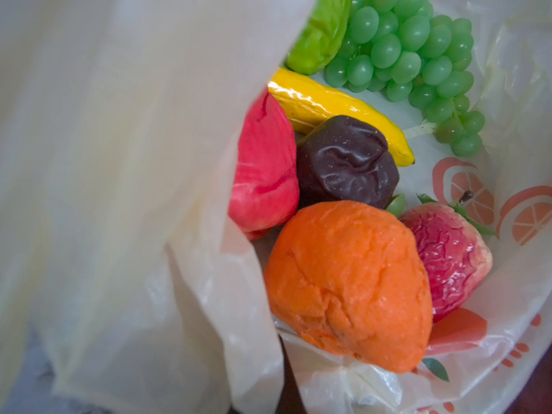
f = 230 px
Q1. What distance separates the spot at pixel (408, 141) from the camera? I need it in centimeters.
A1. roughly 19.4 cm

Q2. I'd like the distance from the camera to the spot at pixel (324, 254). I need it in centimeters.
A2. roughly 7.8 cm

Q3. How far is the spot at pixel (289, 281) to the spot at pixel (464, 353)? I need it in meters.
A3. roughly 0.099 m

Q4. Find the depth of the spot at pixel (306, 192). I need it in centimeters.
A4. roughly 10.6 cm

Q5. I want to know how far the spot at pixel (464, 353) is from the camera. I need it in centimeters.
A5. roughly 11.1 cm

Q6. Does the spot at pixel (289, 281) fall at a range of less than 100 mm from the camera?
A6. yes

